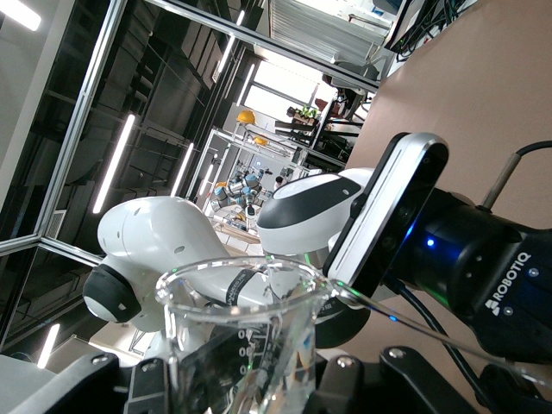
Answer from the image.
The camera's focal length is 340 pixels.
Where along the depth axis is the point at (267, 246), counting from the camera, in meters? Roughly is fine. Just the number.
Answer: 0.30
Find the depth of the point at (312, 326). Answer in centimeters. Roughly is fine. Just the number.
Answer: 11
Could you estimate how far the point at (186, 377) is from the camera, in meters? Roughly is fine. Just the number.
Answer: 0.10
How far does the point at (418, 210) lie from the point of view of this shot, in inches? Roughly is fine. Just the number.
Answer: 8
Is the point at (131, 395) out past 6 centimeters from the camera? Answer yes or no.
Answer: Yes.
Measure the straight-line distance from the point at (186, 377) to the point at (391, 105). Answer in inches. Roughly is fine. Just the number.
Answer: 45
